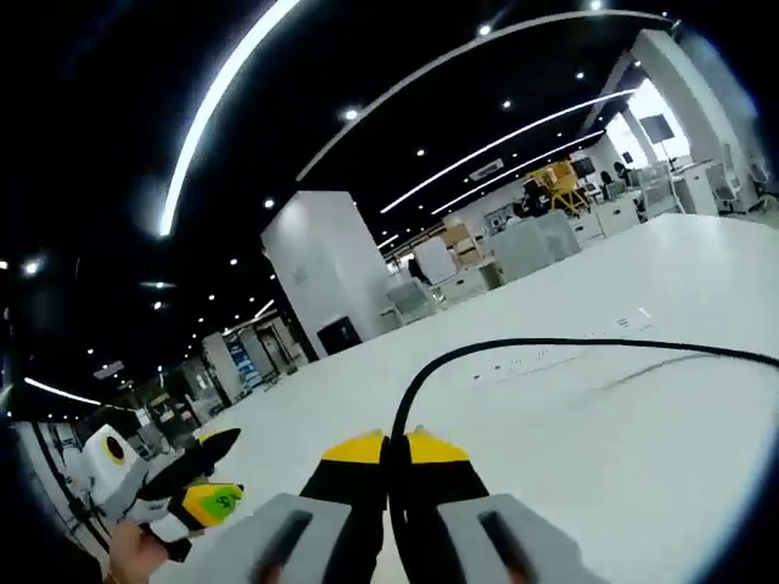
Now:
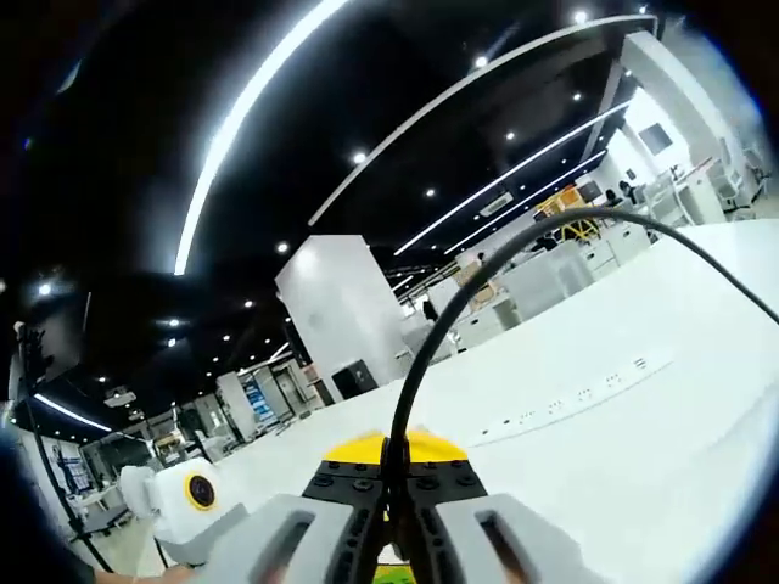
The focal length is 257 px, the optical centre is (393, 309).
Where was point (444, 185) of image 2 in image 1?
[435, 147]
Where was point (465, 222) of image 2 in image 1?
[454, 184]
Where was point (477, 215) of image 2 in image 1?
[467, 179]
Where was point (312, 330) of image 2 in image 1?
[297, 287]
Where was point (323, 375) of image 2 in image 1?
[308, 332]
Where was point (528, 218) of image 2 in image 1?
[518, 185]
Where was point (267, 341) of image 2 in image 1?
[251, 299]
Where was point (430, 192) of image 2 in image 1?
[420, 152]
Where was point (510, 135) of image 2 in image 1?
[506, 104]
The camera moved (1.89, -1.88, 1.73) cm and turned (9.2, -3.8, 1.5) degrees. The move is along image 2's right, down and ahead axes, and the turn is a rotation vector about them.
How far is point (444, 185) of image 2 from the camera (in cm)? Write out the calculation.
In image 1: (435, 147)
Lens distortion: too large to triangulate
Depth ≈ 410.5 cm
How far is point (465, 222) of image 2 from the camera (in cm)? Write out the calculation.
In image 1: (454, 184)
Lens distortion: too large to triangulate
Depth ≈ 512.8 cm
